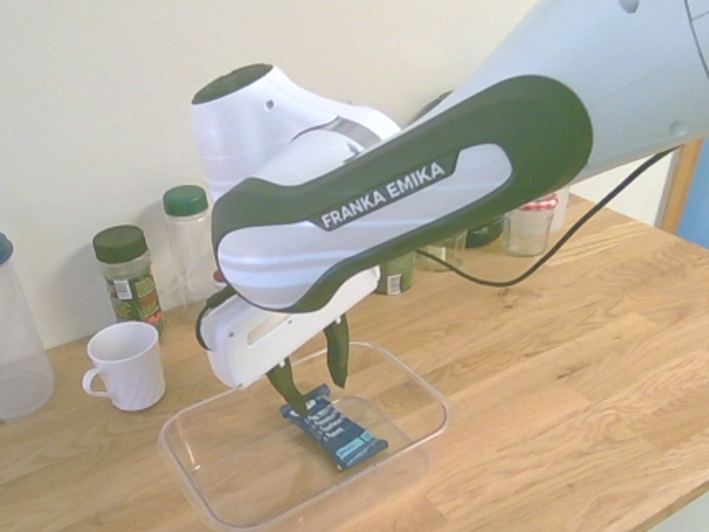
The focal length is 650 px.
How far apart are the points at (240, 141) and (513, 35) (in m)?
0.222
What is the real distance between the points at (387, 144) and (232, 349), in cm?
27.7
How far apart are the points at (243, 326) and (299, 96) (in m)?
0.199
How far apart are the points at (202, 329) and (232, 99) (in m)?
0.193
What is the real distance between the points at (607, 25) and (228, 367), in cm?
39.5
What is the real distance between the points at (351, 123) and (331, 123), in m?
0.014
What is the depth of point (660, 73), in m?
0.285
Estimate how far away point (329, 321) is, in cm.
64.7
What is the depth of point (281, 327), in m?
0.606
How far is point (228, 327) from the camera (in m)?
0.565
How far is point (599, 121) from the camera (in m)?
0.300
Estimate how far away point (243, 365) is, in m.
0.593
